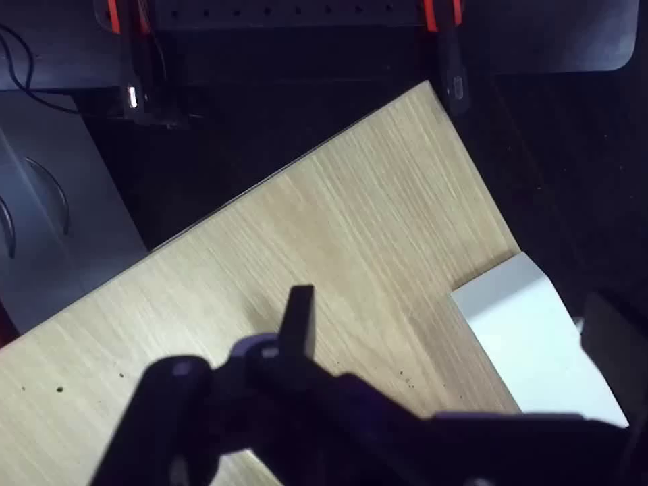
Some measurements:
Comparing the spot at x=559, y=157 and the white box at x=530, y=331, the smaller distance from the camera belongs to the white box at x=530, y=331.
The depth of the spot at x=350, y=368 is 47.5 cm.
The spot at x=117, y=173 is more remote from the camera than the spot at x=457, y=221 by 77.9 cm.
Along the camera's viewing axis, the spot at x=177, y=188 is 122.5 cm out.
The spot at x=597, y=360 sits 14.6 cm from the camera.
In camera coordinates, the spot at x=349, y=276 has a depth of 45.2 cm.
The white box at x=530, y=331 lies at a distance from the spot at x=350, y=368 of about 17.1 cm.
